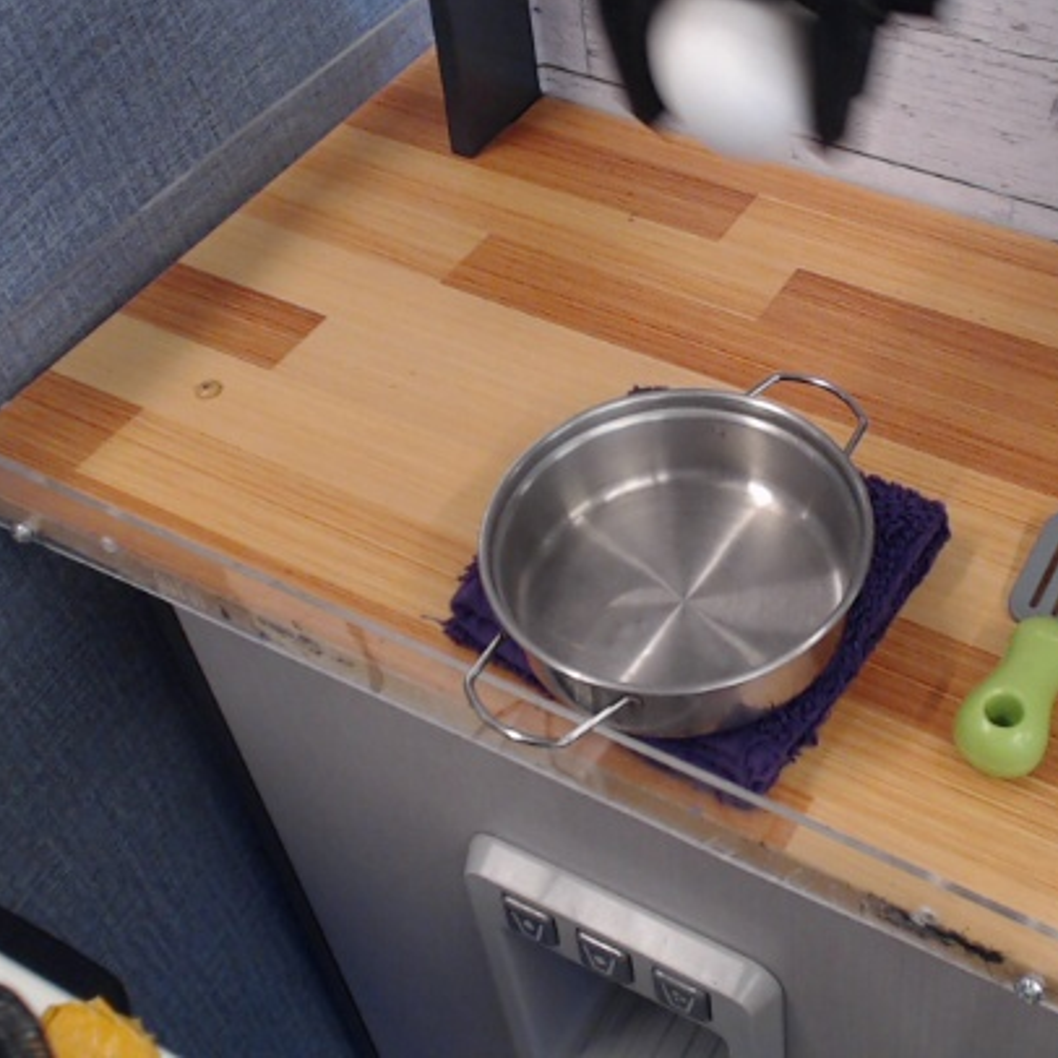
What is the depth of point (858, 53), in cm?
37.6
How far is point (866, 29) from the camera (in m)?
0.372
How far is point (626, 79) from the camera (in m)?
0.405
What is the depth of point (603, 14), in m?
0.391
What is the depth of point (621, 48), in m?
0.398
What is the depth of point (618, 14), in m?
0.389
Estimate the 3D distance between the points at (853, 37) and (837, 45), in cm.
0.5
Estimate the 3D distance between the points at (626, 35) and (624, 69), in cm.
1.1
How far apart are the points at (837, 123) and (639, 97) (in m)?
0.053
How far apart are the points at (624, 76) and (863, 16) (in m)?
0.069
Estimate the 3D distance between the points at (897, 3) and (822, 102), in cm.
3.1
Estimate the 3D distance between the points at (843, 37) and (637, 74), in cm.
5.9
